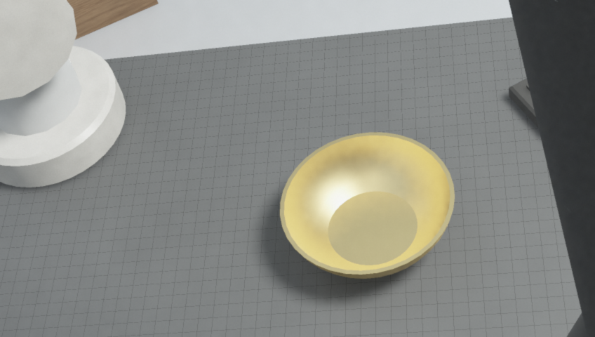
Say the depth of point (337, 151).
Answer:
80.4cm.
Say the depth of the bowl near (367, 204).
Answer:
80.3cm.
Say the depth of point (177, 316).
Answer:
77.8cm.
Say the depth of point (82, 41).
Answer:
194.1cm.
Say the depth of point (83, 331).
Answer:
78.5cm.
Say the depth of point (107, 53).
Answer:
190.9cm.
